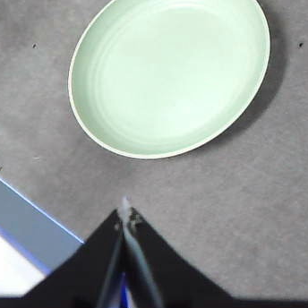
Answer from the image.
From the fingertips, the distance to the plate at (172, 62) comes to 28.8cm.
